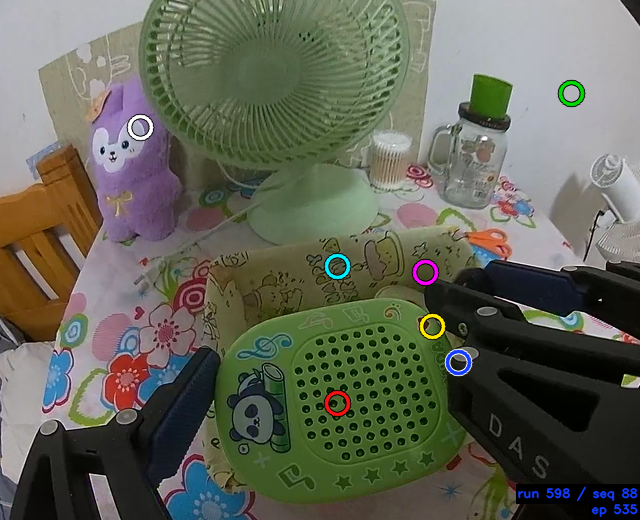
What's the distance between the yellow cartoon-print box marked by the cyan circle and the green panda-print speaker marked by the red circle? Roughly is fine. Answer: It comes to 15 centimetres.
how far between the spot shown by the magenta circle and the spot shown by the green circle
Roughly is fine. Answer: Close to 58 centimetres.
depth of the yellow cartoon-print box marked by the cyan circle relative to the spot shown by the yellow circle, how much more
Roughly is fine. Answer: Close to 13 centimetres.
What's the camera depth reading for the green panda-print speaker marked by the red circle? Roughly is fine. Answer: About 10 centimetres.
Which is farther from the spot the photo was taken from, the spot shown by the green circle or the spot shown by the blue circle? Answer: The spot shown by the green circle is further away.
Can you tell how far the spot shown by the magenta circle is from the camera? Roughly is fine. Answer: Maybe 26 centimetres.
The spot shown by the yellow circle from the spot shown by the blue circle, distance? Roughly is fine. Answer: They're about 4 centimetres apart.
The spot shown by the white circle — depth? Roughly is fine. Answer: Approximately 32 centimetres.
